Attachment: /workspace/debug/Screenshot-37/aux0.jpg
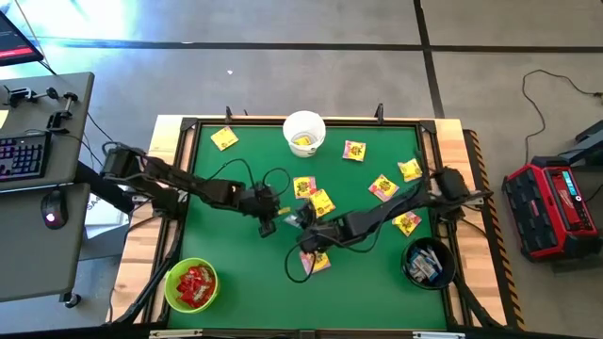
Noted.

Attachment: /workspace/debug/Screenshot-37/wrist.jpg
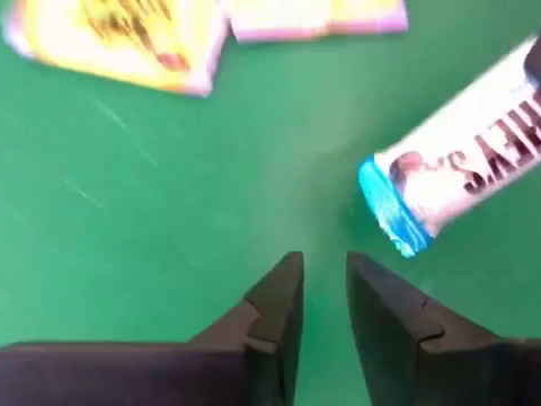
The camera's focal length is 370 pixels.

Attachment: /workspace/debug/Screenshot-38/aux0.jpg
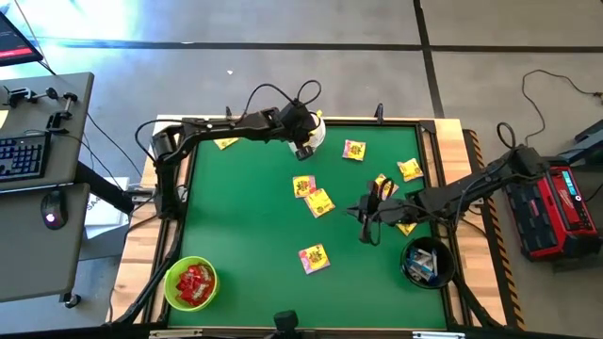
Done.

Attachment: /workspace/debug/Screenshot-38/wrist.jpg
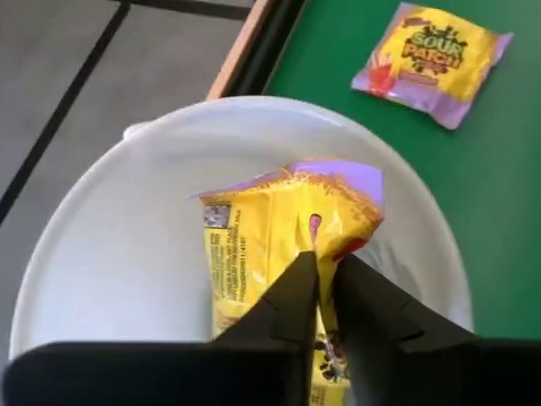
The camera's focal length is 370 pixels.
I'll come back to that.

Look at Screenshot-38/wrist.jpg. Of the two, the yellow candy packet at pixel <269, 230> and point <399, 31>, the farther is point <399, 31>.
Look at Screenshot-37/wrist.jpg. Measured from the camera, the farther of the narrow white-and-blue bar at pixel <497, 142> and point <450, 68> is point <450, 68>.
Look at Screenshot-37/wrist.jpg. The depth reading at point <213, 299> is 0.135 m.
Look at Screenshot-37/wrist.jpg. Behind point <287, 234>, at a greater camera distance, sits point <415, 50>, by 0.027 m.
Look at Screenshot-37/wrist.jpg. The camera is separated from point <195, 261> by 0.138 m.
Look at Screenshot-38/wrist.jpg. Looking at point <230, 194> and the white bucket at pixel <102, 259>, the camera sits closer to point <230, 194>.
